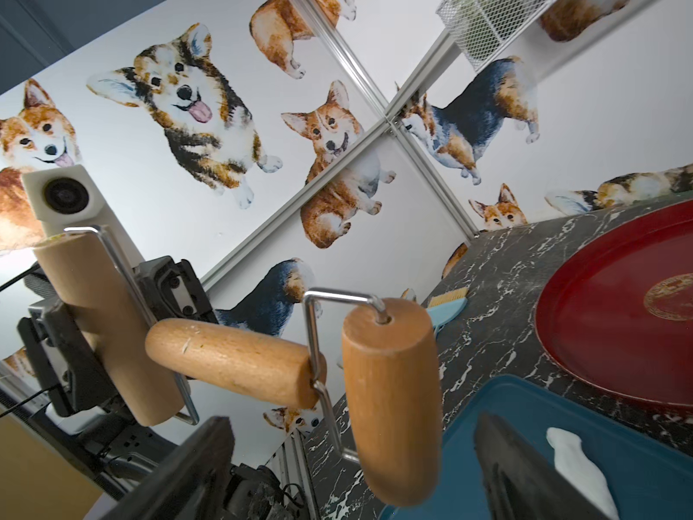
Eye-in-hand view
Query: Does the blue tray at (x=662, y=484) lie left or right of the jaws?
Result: right
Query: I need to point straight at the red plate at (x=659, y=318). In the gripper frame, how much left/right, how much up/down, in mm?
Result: 345 right, 111 down
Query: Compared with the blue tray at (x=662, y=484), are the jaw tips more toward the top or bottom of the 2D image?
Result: top
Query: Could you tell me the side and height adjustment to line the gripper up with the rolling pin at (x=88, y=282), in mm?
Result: 132 left, 16 up
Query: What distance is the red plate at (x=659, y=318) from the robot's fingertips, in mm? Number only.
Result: 418
